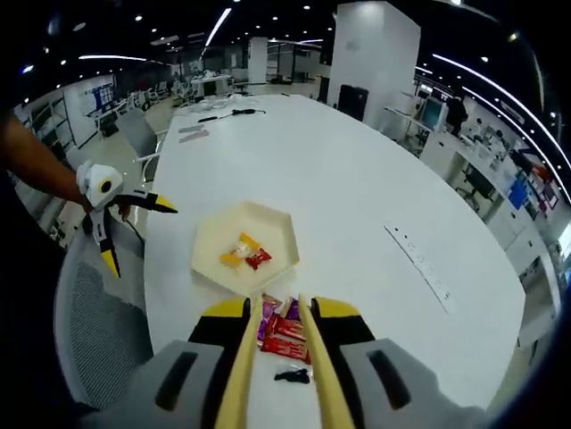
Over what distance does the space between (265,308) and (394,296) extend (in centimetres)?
25.7

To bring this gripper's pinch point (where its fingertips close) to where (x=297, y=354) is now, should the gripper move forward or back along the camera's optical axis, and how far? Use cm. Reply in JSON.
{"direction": "forward", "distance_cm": 10.2}

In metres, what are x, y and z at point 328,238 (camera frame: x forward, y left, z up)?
(0.406, -0.102, -0.048)

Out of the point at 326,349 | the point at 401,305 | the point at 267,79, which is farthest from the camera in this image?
the point at 267,79

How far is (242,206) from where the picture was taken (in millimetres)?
424

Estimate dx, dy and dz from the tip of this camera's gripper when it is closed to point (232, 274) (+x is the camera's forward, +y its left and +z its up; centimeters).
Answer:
(20.0, 10.4, -5.2)

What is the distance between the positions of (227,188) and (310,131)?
1.788ft

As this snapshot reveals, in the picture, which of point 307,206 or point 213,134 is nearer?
point 307,206

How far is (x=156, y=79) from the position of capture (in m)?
3.860

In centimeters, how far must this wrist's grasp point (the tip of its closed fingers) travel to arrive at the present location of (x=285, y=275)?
21.9

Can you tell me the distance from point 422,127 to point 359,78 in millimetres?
1249

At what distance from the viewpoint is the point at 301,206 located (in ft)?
1.542

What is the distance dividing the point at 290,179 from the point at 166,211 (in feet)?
1.171

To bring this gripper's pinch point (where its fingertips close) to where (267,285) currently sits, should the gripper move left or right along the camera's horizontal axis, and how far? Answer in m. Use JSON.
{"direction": "left", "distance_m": 0.039}

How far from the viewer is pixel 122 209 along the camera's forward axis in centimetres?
28.1

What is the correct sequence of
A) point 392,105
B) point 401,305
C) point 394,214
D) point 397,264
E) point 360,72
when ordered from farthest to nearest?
point 392,105 > point 360,72 > point 394,214 > point 397,264 > point 401,305

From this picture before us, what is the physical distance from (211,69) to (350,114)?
485.8 centimetres

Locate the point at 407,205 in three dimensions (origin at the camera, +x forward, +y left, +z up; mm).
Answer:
(505, -398, 36)

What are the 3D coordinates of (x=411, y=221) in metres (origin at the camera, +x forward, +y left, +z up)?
(0.456, -0.378, -0.014)

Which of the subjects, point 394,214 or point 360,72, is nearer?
point 394,214

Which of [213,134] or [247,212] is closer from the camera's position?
[247,212]

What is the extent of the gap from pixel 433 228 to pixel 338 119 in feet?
2.964

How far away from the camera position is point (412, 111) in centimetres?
177.6

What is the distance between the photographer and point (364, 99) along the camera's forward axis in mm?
2150

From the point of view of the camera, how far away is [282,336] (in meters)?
0.253

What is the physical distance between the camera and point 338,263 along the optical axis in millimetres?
362

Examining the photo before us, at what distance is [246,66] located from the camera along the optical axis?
4.508 m
